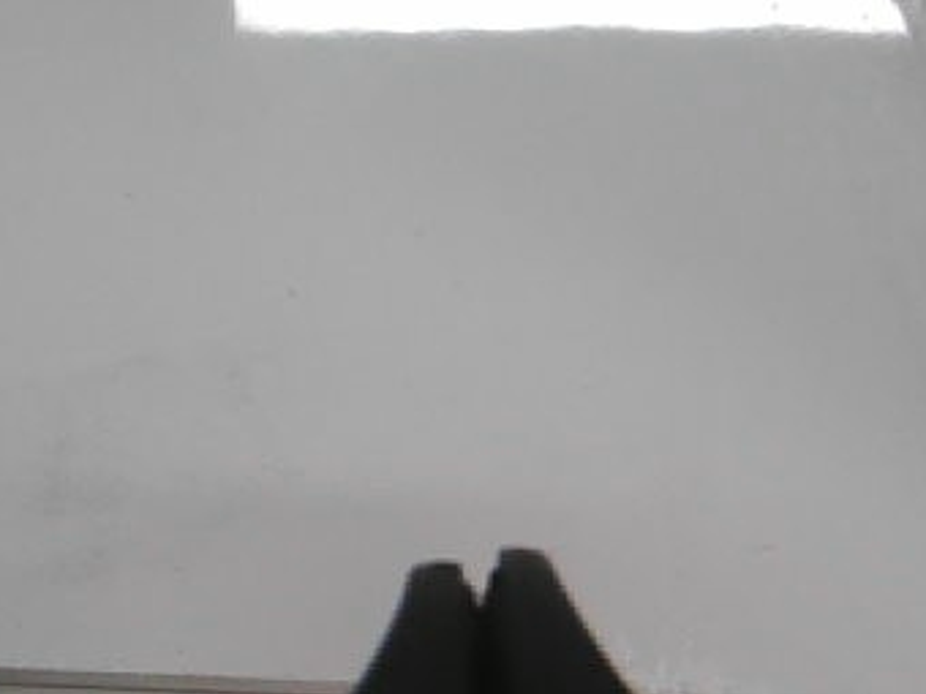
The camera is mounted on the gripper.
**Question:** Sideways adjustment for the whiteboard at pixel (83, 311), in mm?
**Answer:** It's 77 millimetres to the left.

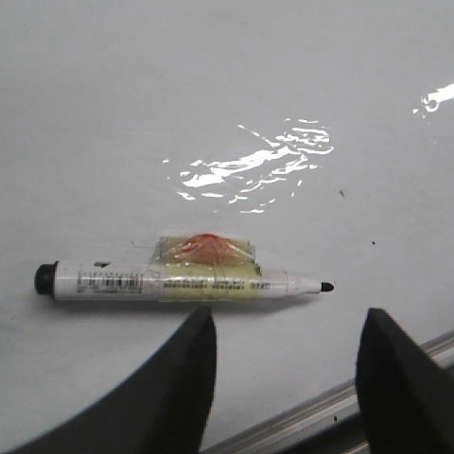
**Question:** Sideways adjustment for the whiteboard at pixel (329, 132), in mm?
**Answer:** It's 23 millimetres to the right.

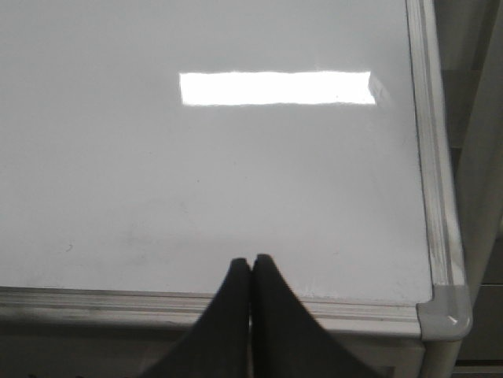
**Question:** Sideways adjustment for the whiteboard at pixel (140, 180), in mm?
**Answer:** It's 75 millimetres to the left.

